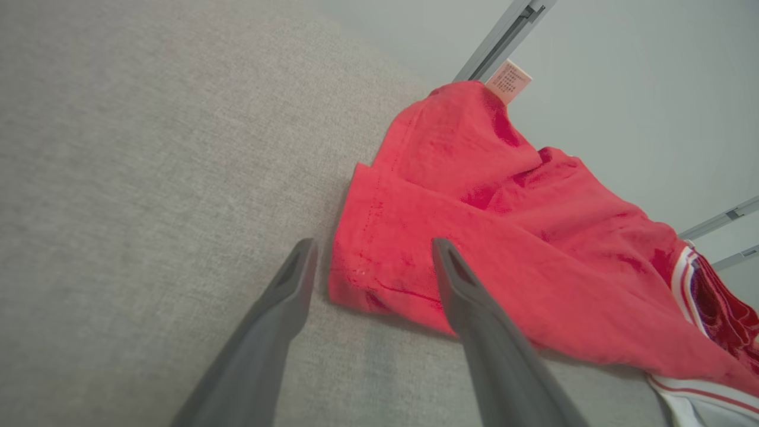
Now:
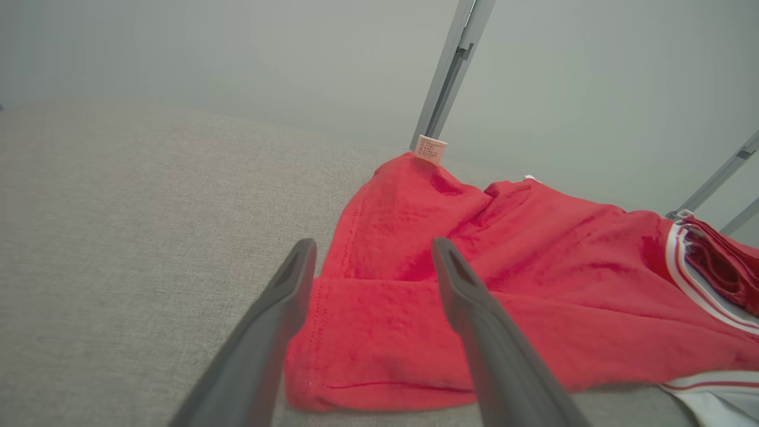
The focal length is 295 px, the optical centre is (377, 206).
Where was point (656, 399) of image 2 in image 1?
[645, 392]
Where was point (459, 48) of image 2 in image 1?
[529, 7]
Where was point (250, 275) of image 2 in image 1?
[292, 143]
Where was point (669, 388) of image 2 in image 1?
[658, 386]
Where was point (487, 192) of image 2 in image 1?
[541, 154]
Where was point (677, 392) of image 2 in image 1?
[663, 392]
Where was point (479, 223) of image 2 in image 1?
[522, 183]
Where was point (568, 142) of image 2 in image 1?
[590, 146]
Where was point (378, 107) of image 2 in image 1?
[423, 41]
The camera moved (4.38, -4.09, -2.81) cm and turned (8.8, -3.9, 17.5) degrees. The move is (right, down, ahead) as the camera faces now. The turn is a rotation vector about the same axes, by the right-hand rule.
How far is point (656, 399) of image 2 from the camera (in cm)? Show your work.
Match in image 1: (645, 392)
Lens distortion: too large to triangulate
Estimated depth ≈ 19.8 cm
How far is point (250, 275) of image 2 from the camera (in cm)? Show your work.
Match in image 1: (292, 143)
Lens distortion: small
With the camera's turn undone = (292, 143) rotated by (-8.8, 3.9, -17.5) degrees = (306, 214)
Disparity in y = 214 − 275 = -61 px
Pixels from centre = 214 − 206 = 8 px
Depth = (focal length × move down − pixels from centre × move ahead) / disparity = (295 × (-4.09) − 8 × (-2.81)) / (-61) = (-1206.55 − (-22.48)) / (-61) = -1184.07 / (-61) = 19.4 cm
